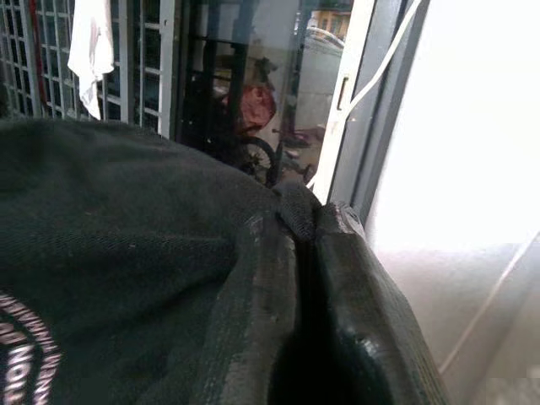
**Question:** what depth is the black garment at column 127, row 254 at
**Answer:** 11 cm.

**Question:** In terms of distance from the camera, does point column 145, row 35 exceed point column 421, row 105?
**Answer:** Yes.

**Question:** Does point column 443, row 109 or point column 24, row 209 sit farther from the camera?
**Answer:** Point column 443, row 109.

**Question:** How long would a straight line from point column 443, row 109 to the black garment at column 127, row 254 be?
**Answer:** 64 cm.

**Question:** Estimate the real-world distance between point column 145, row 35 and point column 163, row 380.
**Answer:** 114 cm.

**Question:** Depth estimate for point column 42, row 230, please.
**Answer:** 11 cm.

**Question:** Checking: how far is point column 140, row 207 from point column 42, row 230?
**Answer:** 3 cm.

